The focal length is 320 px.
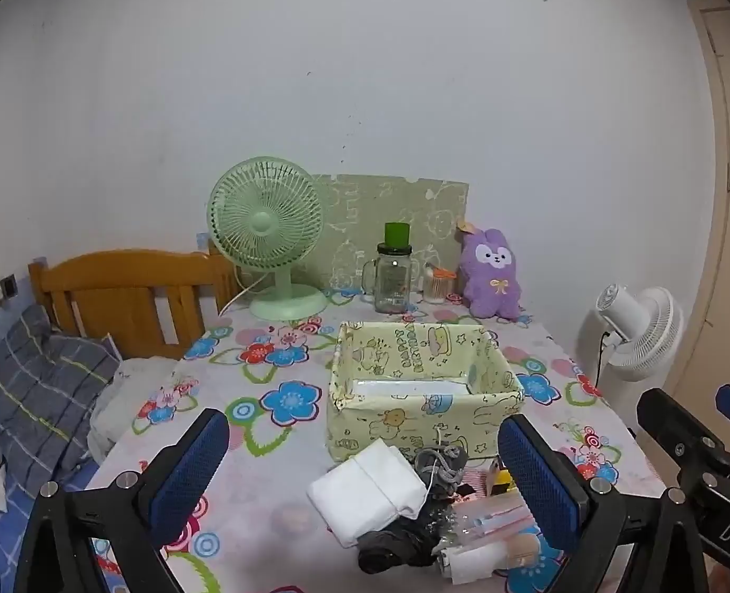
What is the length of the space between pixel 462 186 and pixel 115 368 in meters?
1.080

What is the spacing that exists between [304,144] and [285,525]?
729 mm

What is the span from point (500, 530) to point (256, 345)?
1.565ft

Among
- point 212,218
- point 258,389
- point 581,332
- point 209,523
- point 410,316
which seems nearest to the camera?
point 209,523

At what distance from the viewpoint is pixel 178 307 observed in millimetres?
803

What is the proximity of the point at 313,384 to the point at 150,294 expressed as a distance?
662mm

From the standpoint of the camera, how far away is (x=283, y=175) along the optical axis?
0.511 metres

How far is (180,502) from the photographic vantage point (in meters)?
0.063

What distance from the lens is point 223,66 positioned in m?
0.599

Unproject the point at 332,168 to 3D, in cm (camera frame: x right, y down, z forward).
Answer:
(-7.6, -30.0, 71.4)

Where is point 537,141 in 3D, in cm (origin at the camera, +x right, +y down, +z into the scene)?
(43.5, -40.3, 67.1)

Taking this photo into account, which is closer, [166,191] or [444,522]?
[444,522]

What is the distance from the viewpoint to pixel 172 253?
749mm

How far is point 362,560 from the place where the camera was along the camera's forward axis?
0.180 meters

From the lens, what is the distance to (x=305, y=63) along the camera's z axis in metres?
0.612

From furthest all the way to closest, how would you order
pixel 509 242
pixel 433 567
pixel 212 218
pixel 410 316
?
pixel 509 242 → pixel 410 316 → pixel 212 218 → pixel 433 567

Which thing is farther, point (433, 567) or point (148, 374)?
point (148, 374)

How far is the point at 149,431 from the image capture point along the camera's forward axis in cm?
32.5

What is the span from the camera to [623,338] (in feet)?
2.231

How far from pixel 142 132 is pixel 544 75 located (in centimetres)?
107.1

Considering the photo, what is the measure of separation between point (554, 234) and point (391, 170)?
1.534ft

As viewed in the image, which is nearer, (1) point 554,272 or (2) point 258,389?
(2) point 258,389

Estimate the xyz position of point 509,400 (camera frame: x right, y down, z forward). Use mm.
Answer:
(142, 100, 282)
